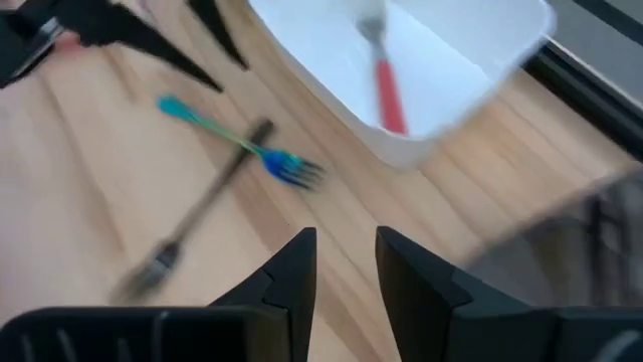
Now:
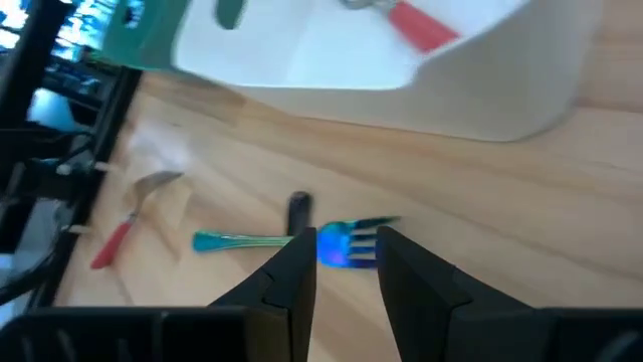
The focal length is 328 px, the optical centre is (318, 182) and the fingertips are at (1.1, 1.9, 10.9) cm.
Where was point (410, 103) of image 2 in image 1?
[364, 129]
